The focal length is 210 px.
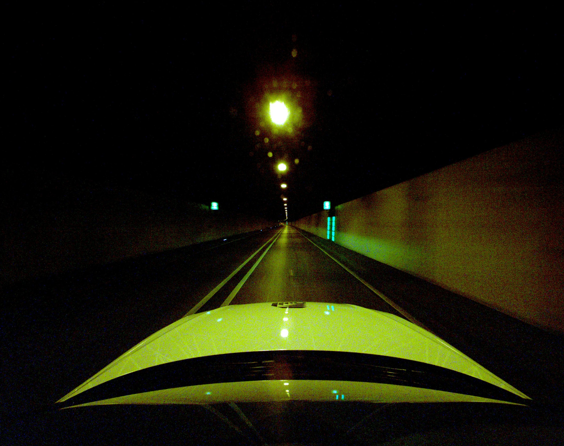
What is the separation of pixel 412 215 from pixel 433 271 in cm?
158

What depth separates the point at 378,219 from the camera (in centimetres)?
785

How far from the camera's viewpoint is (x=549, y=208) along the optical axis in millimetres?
2737

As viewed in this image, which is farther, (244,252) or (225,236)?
(225,236)

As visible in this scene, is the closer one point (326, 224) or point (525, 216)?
point (525, 216)

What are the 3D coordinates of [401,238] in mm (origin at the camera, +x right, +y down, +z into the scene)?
(3413, 487, 6220)

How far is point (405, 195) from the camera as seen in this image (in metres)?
6.11

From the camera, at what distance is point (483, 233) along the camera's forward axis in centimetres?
364

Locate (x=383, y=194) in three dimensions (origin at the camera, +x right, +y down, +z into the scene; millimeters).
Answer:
(3483, -976, 7557)

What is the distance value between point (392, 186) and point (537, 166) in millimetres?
4041

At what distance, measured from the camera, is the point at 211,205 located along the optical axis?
658 inches

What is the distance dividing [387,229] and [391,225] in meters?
0.29

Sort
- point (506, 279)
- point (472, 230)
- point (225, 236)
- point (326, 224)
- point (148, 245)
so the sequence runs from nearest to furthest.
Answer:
point (506, 279)
point (472, 230)
point (148, 245)
point (326, 224)
point (225, 236)

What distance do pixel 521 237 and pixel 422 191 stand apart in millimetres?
2482

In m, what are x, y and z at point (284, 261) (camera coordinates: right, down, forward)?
(-0.07, 1.59, 8.54)

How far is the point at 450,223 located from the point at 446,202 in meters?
0.46

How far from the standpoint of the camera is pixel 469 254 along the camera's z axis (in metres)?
3.89

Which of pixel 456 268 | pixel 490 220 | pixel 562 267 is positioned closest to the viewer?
pixel 562 267

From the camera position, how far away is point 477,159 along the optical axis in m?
3.81

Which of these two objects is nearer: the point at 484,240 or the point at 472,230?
the point at 484,240

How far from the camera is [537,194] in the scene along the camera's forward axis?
113 inches

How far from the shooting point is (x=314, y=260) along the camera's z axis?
889cm

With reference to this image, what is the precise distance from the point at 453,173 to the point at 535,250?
2018 mm
